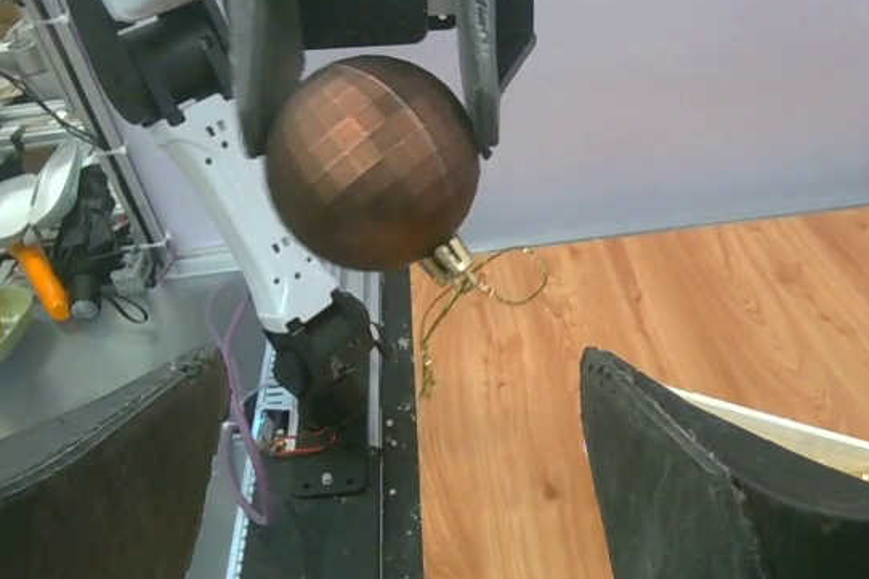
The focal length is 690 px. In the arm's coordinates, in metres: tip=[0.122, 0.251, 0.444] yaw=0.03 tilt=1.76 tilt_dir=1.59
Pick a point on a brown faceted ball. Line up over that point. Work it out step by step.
Brown faceted ball: pixel (372, 148)
Where the gripper would land: below the image
Error right in the image: about -0.002 m
Error up in the image: about 0.015 m
Image right, in the arm's axes = (cos(yaw), sin(yaw)) = (cos(0.03), sin(0.03)) = (1.000, 0.030)
Image up, in the arm's axes = (-sin(yaw), cos(yaw)) = (-0.030, 1.000)
Move = error right * image right + error up * image up = -0.002 * (1.000, 0.030) + 0.015 * (-0.030, 1.000) = (-0.002, 0.015) m
Goal = tip + move = (0.122, 0.251) + (-0.002, 0.015) = (0.120, 0.266) m
Length of the move = sqrt((-0.002)^2 + 0.015^2) = 0.015 m
Already lined up (within 0.02 m)? 0.015 < 0.02, so yes
